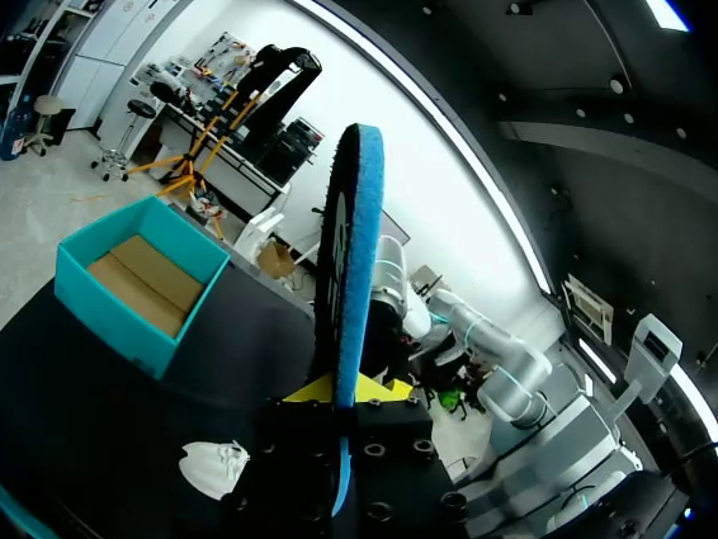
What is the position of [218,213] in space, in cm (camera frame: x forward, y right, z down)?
(203.6, -119.4, -48.1)

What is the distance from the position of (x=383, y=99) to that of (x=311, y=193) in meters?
1.417

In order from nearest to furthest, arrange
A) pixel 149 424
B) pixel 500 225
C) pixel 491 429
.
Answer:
pixel 149 424 < pixel 491 429 < pixel 500 225

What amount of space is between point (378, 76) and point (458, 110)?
39.18 inches

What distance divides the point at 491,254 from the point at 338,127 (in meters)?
2.837

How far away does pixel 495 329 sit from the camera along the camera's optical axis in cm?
62.0

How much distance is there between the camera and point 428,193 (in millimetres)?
3217

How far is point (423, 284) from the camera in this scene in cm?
366.3

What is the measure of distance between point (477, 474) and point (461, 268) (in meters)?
3.357

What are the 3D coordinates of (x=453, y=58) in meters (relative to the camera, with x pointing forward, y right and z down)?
(2.141, 1.071, -2.314)

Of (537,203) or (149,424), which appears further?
(537,203)

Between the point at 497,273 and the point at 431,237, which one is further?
the point at 497,273

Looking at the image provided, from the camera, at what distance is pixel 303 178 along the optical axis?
2.896 m

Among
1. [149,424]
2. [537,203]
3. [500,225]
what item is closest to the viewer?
[149,424]

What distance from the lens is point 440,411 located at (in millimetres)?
3164

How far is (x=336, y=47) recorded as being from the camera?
7.525 feet

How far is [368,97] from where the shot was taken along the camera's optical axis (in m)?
2.609

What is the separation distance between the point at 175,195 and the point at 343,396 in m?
2.860

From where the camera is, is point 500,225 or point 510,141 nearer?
point 510,141

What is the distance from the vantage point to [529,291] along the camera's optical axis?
166.32 inches

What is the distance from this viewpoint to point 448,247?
3.591 meters

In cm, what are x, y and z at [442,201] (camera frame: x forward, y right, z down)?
(328.5, 108.1, -88.5)

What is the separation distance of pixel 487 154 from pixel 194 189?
312.9 cm
